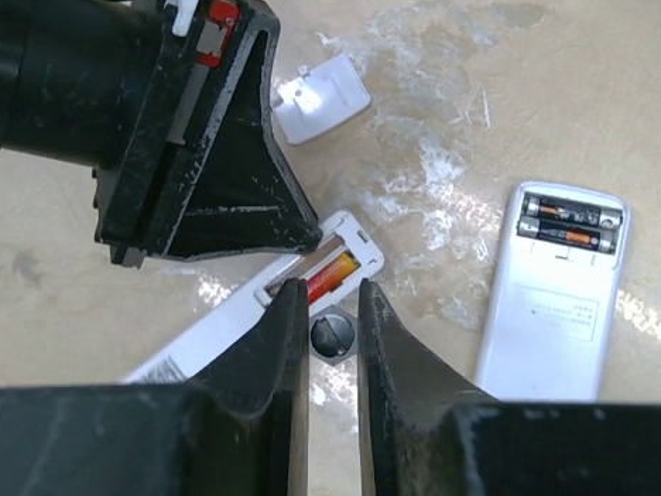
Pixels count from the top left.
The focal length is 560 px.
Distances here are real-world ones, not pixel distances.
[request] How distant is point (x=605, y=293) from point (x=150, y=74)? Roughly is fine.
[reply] 8 inches
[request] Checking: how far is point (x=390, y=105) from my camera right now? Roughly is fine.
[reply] 11 inches
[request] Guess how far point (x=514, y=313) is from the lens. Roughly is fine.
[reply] 10 inches
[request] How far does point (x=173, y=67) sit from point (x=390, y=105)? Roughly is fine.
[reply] 6 inches
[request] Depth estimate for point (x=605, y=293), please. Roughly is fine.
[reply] 10 inches
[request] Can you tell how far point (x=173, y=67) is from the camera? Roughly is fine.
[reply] 6 inches
